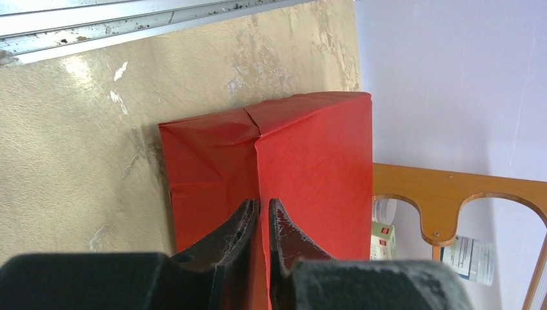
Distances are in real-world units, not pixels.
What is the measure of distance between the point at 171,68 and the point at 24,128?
0.320ft

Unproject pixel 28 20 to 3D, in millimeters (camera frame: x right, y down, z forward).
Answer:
(-141, -78, 156)

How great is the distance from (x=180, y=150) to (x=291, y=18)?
225 millimetres

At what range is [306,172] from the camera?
199mm

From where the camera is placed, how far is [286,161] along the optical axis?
0.175 metres

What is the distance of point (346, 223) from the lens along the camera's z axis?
27.2 centimetres

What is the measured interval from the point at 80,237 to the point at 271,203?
128mm

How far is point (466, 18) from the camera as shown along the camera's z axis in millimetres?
407

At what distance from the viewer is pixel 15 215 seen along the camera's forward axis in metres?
0.144

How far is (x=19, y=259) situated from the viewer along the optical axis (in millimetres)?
33

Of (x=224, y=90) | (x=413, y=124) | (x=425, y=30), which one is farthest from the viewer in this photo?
(x=413, y=124)

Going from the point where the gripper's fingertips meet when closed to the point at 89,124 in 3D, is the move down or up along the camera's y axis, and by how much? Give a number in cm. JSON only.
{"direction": "up", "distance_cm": 4.4}

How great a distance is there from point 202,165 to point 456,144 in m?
0.488

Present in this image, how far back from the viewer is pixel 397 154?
1.849 ft

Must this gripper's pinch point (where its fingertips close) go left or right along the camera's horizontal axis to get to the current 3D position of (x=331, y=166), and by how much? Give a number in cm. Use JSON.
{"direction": "right", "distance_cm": 5.2}

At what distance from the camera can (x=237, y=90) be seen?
0.263m

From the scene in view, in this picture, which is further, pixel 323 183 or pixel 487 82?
pixel 487 82

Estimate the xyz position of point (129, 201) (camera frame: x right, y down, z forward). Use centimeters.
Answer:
(-10.3, 3.0, 19.1)

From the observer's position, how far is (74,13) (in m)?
0.174

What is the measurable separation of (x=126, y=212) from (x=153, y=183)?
0.087ft

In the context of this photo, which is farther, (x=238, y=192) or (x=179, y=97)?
(x=179, y=97)

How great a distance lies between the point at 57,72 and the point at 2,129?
39 millimetres

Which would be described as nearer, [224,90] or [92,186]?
[92,186]

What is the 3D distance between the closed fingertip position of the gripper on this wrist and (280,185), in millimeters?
27

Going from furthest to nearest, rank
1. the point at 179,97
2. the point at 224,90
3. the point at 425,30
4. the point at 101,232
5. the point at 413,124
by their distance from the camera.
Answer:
the point at 413,124 → the point at 425,30 → the point at 224,90 → the point at 179,97 → the point at 101,232

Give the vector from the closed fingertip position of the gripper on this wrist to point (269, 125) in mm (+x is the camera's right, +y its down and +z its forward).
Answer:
(2, -43, 16)

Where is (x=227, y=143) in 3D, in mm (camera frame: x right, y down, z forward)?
(-28, -8, 158)
